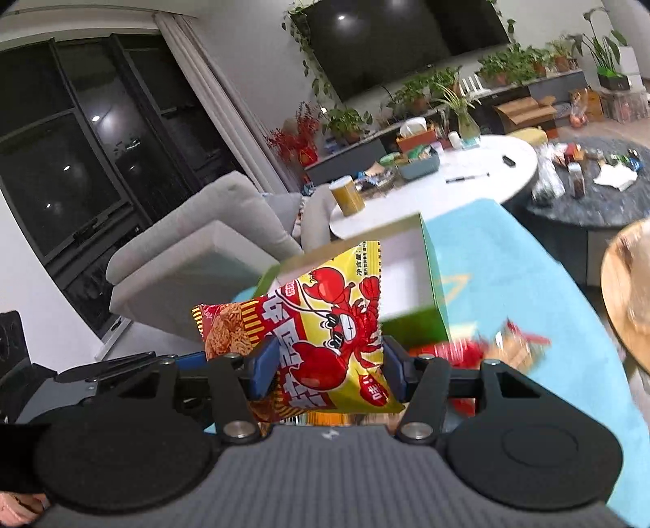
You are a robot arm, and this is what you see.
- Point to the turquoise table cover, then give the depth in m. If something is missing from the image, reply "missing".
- (x=528, y=293), 0.281m
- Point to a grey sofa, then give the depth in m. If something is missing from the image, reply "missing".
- (x=195, y=252), 0.596m
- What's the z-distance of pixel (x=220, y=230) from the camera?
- About 0.607m from the camera.
